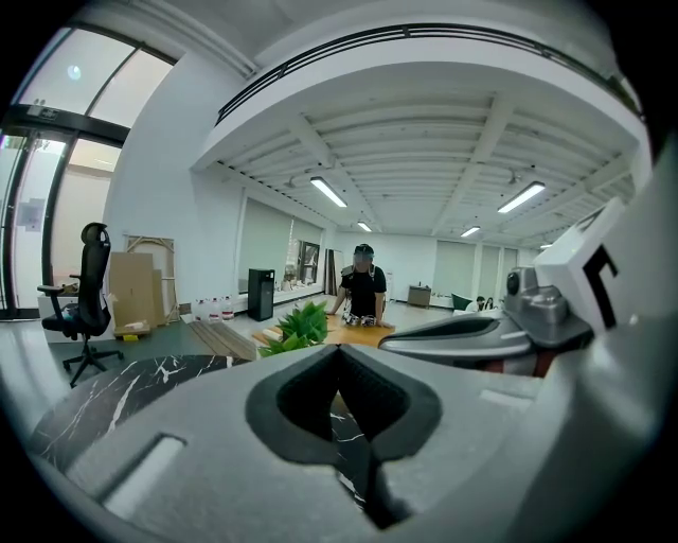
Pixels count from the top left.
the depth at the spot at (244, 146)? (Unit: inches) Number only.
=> 72.3
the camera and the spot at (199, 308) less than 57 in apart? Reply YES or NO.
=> NO
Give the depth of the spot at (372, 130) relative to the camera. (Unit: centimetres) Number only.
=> 148.8
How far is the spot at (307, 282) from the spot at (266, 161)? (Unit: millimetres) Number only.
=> 4131
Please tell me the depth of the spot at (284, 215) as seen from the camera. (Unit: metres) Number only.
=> 4.227
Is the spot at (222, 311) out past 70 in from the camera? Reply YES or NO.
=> YES
